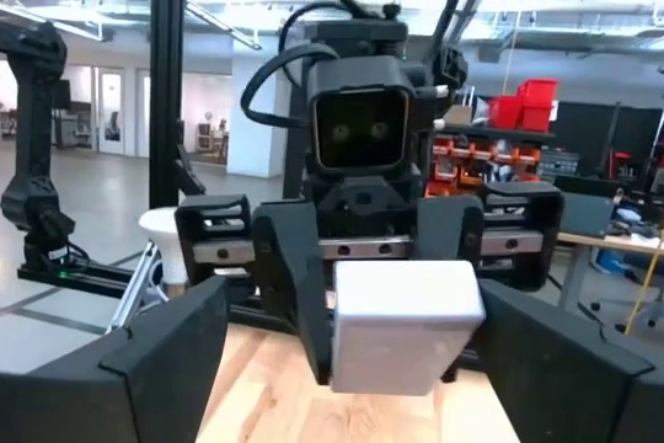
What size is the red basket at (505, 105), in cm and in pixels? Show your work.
True size ≈ 15.9 cm
Edges: (505, 96), (505, 128)
Apparent size = 128 − 96 = 32 px
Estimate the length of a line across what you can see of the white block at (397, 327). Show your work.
True size ≈ 3.4 cm
Edges: (335, 327), (476, 327)
Apparent size = 476 − 335 = 141 px
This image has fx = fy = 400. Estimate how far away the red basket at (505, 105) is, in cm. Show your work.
Depth = focal length × true size ÷ apparent size = 400 × 15.9 ÷ 32 = 198.8 cm
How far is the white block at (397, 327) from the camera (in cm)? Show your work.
Depth = focal length × true size ÷ apparent size = 400 × 3.4 ÷ 141 = 9.6 cm
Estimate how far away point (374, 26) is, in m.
0.226
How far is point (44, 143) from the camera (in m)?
0.649
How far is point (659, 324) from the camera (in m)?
2.729
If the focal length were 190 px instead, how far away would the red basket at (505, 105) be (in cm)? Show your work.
Depth = focal length × true size ÷ apparent size = 190 × 15.9 ÷ 32 = 94.4 cm
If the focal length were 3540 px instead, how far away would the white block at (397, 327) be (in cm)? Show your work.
Depth = focal length × true size ÷ apparent size = 3540 × 3.4 ÷ 141 = 85.4 cm
